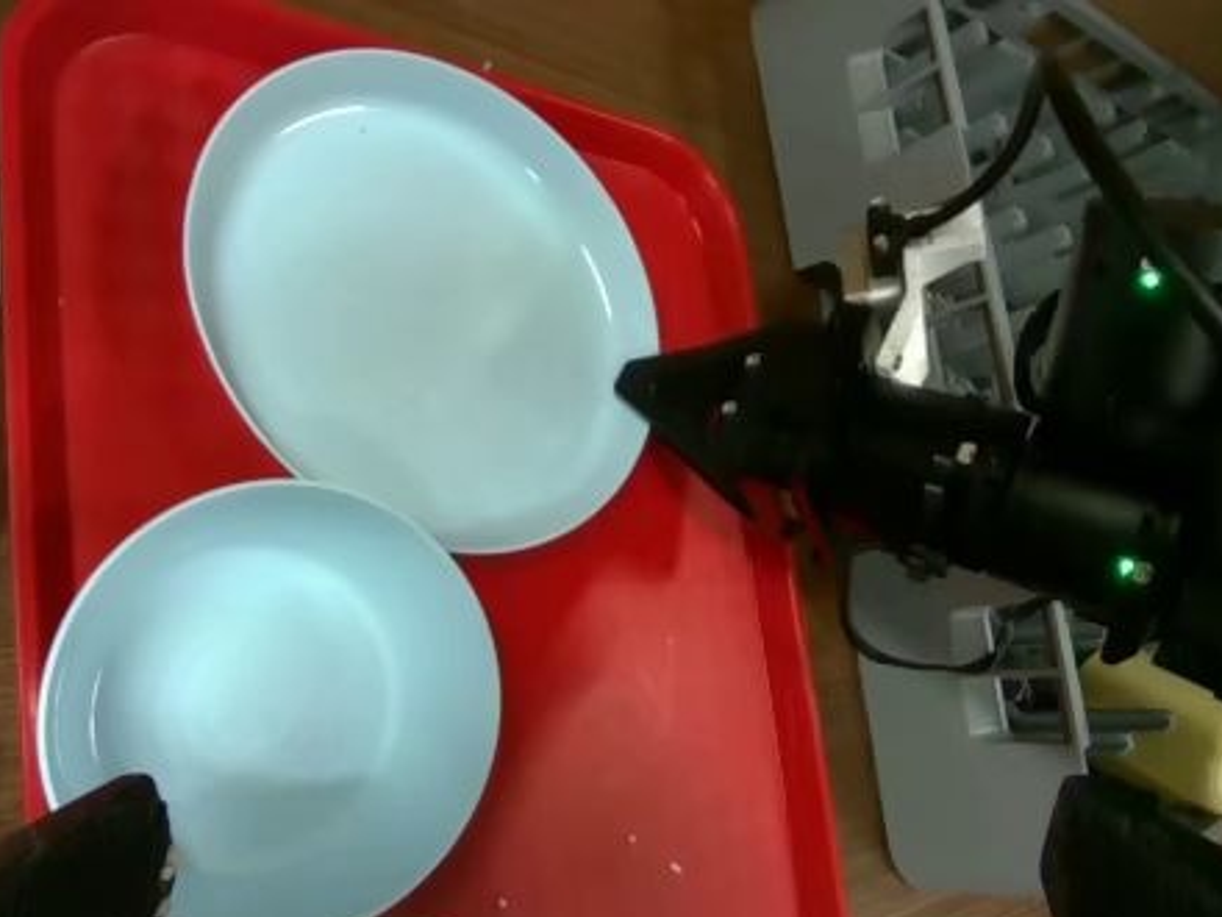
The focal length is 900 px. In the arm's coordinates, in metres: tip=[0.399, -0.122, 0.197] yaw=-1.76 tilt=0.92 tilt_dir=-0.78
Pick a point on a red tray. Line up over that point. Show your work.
Red tray: at (695, 693)
Going straight down, the gripper lands at: (181, 771)
Gap right in the picture ~ 0.198 m
Gap up in the picture ~ 0.032 m
Picture right, in the arm's axes = (cos(yaw), sin(yaw)) = (cos(-1.76), sin(-1.76)) = (-0.188, -0.982)
Picture up, in the arm's axes = (-sin(yaw), cos(yaw)) = (0.982, -0.188)
Move = gap right * picture right + gap up * picture up = 0.198 * (-0.188, -0.982) + 0.032 * (0.982, -0.188) = (-0.006, -0.200) m
New position = tip + move = (0.399, -0.122) + (-0.006, -0.200) = (0.393, -0.322) m
Distance to move = sqrt((-0.006)**2 + (-0.200)**2) = 0.200 m
Lined up before the move (within 0.02 m)? 0.200 >= 0.02, so no
